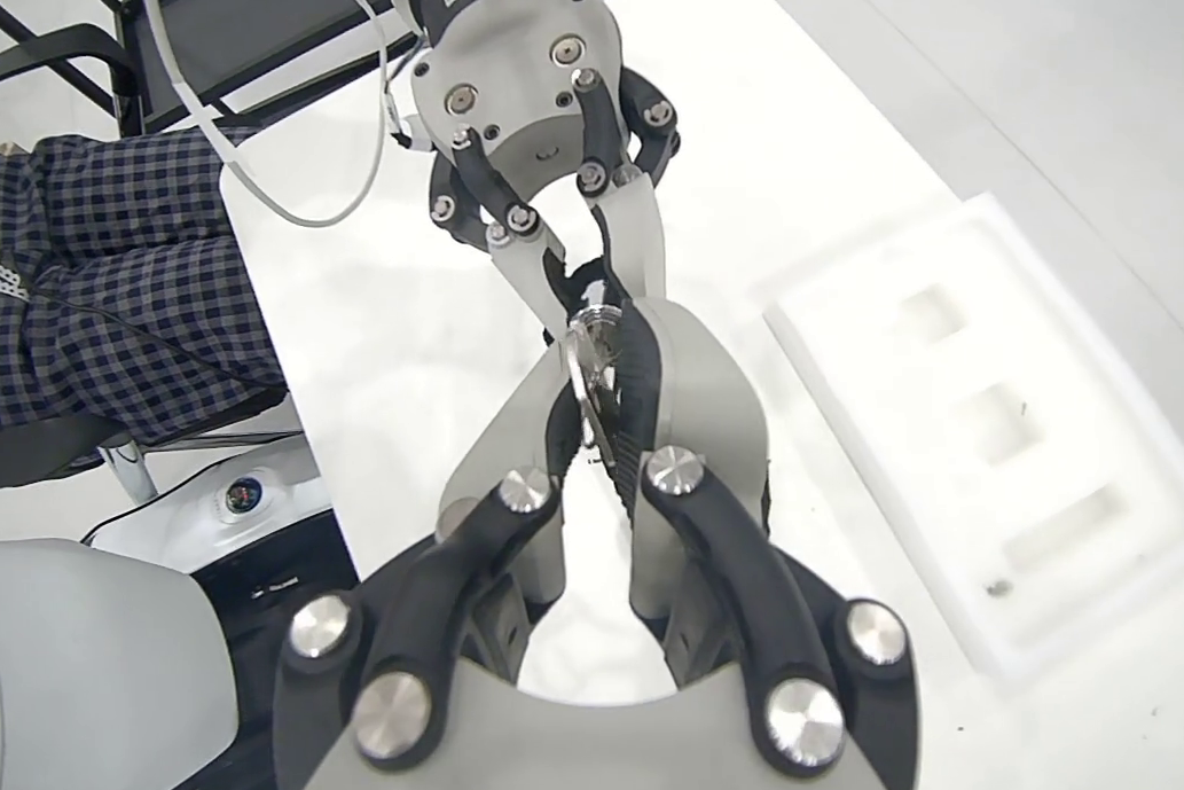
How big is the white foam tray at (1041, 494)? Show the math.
Actual size ≈ 31.3 cm
Edges: (888, 238), (1118, 620)
Size in the image = √((1118 − 888)² + (620 − 238)²) = 446 px
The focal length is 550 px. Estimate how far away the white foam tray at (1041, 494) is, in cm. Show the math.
Distance from the camera = focal length × actual size ÷ size in the image = 550 × 31.3 ÷ 446 = 38.6 cm
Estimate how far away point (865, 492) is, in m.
0.419
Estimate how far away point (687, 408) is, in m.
0.099
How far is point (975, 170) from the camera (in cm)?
113.1
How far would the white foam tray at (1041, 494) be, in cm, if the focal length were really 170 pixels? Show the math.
Distance from the camera = focal length × actual size ÷ size in the image = 170 × 31.3 ÷ 446 = 11.9 cm
